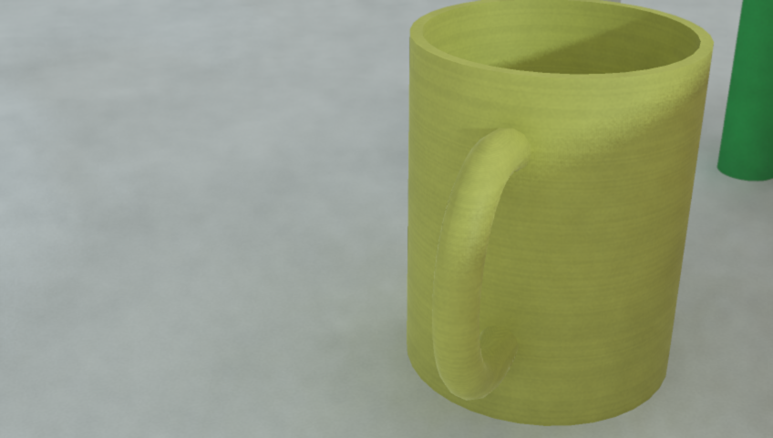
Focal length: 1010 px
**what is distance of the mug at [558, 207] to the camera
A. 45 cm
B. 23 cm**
B

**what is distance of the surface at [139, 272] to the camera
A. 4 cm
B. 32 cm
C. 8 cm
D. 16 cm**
B

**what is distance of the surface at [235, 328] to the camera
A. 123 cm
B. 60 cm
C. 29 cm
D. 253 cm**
C

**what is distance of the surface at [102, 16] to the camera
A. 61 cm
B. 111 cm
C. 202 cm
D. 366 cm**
A

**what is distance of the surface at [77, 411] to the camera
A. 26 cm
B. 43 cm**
A

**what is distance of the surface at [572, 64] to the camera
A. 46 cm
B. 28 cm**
B

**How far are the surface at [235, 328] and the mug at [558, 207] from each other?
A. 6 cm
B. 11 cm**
B

